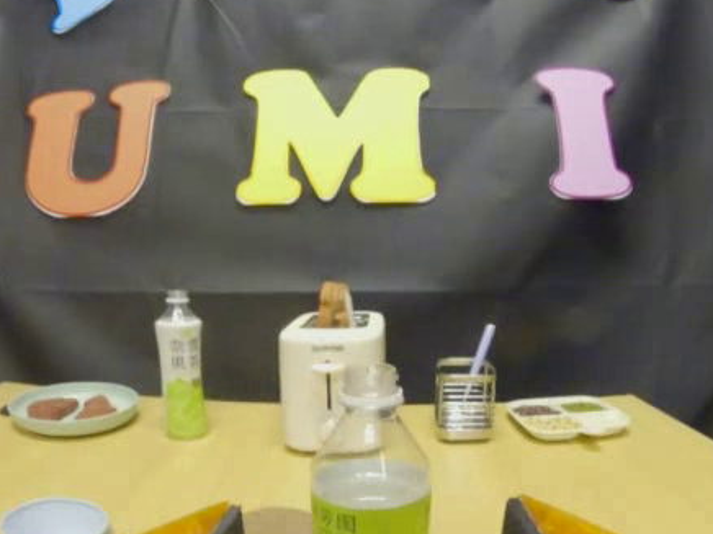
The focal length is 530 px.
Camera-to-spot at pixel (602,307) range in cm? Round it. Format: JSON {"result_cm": 86}
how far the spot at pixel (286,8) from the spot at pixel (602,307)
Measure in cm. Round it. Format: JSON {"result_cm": 88}
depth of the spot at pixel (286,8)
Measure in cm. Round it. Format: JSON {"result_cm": 92}
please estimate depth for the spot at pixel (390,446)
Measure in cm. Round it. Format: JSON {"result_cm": 22}
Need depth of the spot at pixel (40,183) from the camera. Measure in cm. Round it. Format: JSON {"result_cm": 89}
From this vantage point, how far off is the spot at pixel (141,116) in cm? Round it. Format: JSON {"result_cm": 90}
